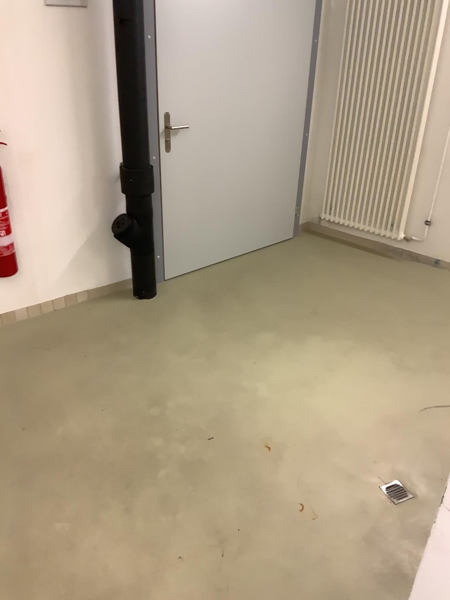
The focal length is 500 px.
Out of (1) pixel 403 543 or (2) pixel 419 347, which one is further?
(2) pixel 419 347

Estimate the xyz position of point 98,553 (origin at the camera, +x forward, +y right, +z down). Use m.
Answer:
(1.63, -0.41, 0.85)

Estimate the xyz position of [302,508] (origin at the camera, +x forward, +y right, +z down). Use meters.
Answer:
(1.81, 0.28, 0.78)

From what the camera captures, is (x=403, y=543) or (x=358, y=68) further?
(x=358, y=68)

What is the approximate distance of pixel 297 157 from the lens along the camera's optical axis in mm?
4078

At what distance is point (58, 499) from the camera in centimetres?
181

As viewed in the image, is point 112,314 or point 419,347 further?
point 112,314

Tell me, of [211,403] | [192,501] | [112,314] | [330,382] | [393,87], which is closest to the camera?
[192,501]

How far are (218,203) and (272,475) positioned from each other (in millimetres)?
2118

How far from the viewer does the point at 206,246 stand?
143 inches

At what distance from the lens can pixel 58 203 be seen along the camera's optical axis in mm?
2826

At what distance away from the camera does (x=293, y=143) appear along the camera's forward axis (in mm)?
3859

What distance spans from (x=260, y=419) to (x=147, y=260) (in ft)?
4.36

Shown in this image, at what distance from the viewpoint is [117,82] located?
8.95 feet

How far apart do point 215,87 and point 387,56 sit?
1.25 meters

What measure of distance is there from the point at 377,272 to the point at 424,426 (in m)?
1.66

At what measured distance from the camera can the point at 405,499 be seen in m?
1.87

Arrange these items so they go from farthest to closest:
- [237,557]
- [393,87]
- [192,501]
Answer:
[393,87], [192,501], [237,557]

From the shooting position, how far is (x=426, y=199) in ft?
12.0

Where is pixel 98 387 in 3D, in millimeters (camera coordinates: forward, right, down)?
(2404, -604, 449)

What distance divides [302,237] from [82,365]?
2.43 m

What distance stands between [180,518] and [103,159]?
6.61 ft

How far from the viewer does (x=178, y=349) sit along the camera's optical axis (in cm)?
272
